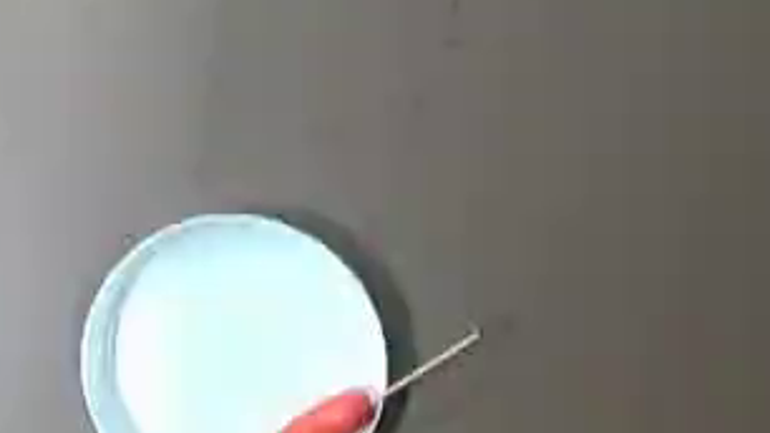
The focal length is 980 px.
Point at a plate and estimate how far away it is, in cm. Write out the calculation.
Pixel: (232, 320)
Opposite edges: (122, 259), (289, 419)
Size in the image = √((289 − 122)² + (419 − 259)²) = 231 px
Real size ≈ 13.8 cm
Distance = focal length × real size / size in the image = 980 × 13.8 / 231 = 58.5 cm
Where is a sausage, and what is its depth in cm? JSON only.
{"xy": [338, 416], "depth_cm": 57.1}
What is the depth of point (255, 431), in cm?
59.7
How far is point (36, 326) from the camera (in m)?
0.600
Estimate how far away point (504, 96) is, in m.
0.569
